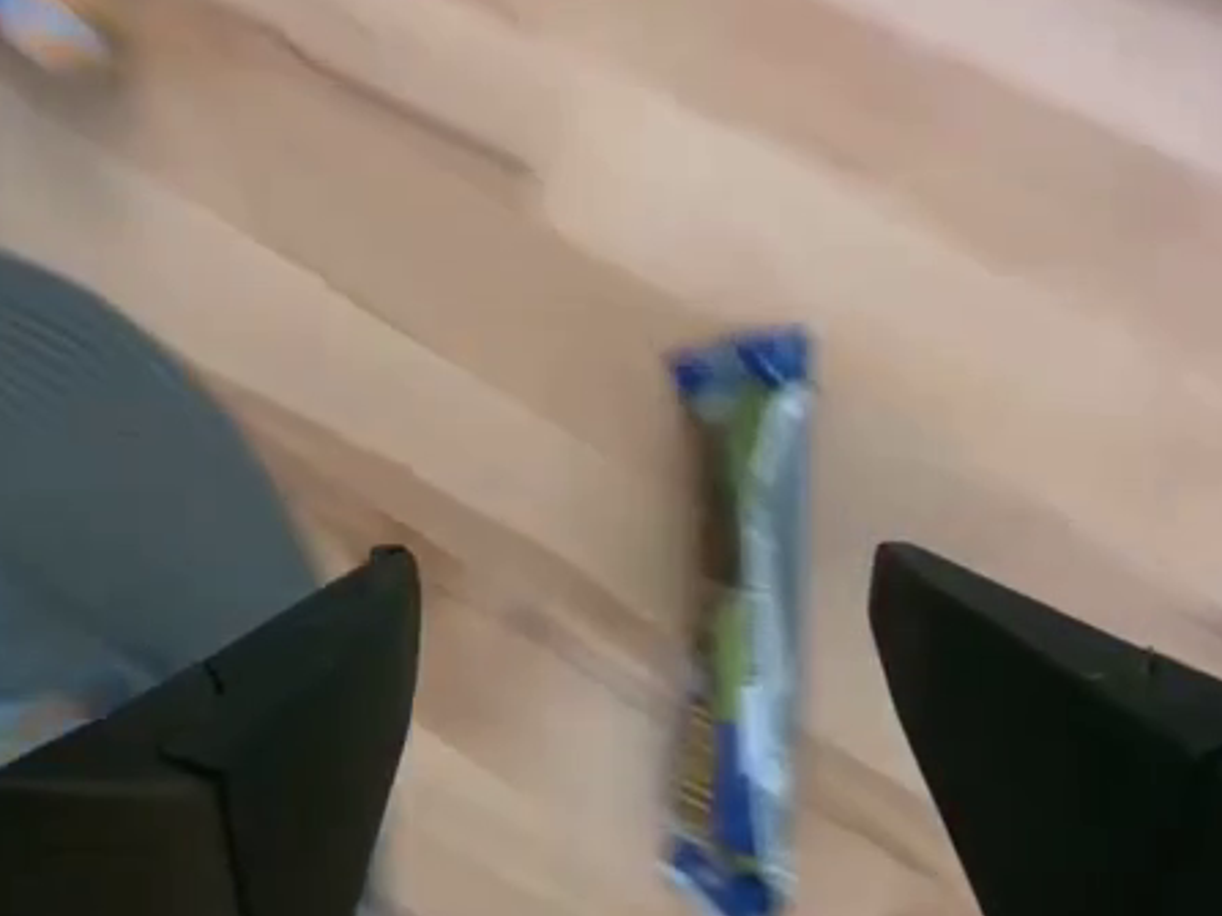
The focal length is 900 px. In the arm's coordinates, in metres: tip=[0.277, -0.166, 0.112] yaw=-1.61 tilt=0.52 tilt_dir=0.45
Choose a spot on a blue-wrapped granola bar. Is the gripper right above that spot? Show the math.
Blue-wrapped granola bar: pixel (734, 624)
Where the gripper would land: (736, 561)
Error right in the image ≈ 0.000 m
Error up in the image ≈ -0.014 m
Image right, in the arm's axes = (cos(yaw), sin(yaw)) = (cos(-1.61), sin(-1.61)) = (-0.039, -0.999)
Image up, in the arm's axes = (-sin(yaw), cos(yaw)) = (0.999, -0.039)
Move = error right × image right + error up × image up = 0.000 × (-0.039, -0.999) + (-0.014) × (0.999, -0.039) = (-0.014, 0.001) m
New position = tip + move = (0.277, -0.166) + (-0.014, 0.001) = (0.263, -0.165) m
Distance to move = √((-0.014)² + 0.001²) = 0.014 m
Lined up (within 0.02 m)? 0.014 < 0.02, so yes
